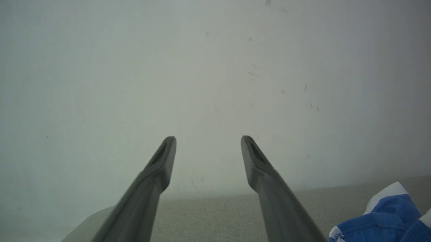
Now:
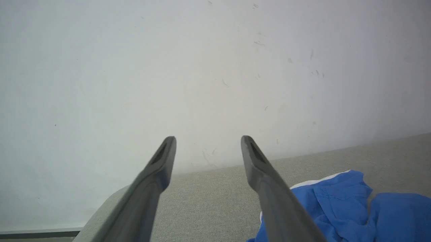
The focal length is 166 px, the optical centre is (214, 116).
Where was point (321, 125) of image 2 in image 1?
[316, 159]
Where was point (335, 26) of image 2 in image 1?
[329, 61]
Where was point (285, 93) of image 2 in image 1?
[278, 124]
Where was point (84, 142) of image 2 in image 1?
[71, 157]
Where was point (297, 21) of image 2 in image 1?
[290, 54]
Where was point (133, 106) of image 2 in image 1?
[124, 125]
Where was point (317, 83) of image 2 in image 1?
[311, 116]
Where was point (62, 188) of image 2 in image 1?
[44, 202]
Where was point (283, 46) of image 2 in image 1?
[277, 77]
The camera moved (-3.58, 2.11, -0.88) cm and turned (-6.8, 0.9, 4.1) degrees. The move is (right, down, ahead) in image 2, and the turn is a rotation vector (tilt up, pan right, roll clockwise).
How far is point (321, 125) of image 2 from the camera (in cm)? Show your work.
Same point in image 1: (316, 159)
Lens distortion: small
Corrected for the turn = (316, 159) rotated by (6.8, -0.9, -4.1) degrees = (312, 131)
Shift in x = 312 - 321 = -9 px, too small to triangulate
Depth by eye ≈ 56.0 cm
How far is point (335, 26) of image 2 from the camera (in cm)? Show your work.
Same point in image 1: (329, 61)
Lens distortion: too large to triangulate
Depth by eye ≈ 44.5 cm
